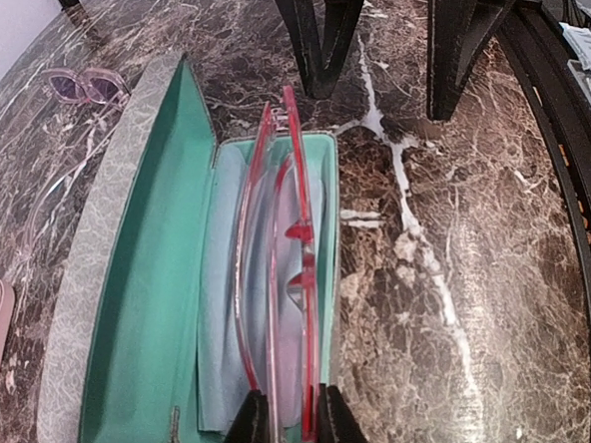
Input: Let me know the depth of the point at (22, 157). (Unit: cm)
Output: From where the picture was taken, the point at (22, 157) is about 26.0 cm away.
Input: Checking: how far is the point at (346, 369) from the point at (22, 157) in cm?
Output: The direct distance between the point at (346, 369) and the point at (22, 157) works out to 34.2 cm.
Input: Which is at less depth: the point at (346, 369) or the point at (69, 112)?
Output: From the camera's viewpoint, the closer of the point at (346, 369) and the point at (69, 112) is the point at (346, 369).
